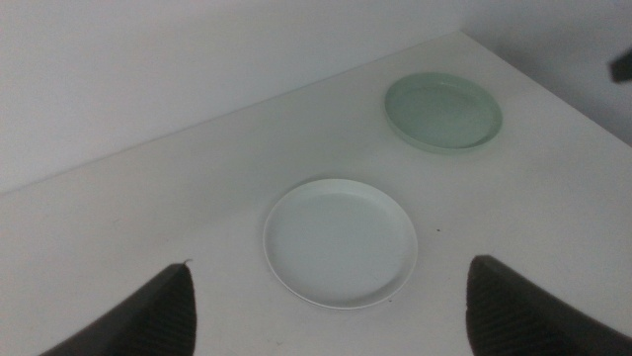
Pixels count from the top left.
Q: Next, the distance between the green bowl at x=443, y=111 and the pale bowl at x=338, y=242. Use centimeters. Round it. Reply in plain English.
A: The distance of the green bowl at x=443, y=111 from the pale bowl at x=338, y=242 is about 31 centimeters.
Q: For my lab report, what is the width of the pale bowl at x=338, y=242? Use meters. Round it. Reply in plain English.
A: Side to side, the width of the pale bowl at x=338, y=242 is about 0.19 meters.
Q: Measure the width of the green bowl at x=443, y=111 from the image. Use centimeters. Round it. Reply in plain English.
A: The green bowl at x=443, y=111 has a width of 18 centimeters.
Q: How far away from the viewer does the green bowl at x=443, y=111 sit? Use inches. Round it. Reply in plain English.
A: Along the camera's viewing axis, the green bowl at x=443, y=111 is 28 inches out.
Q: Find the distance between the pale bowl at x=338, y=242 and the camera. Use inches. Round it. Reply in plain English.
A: From the viewpoint of this photo, the pale bowl at x=338, y=242 is 22 inches away.
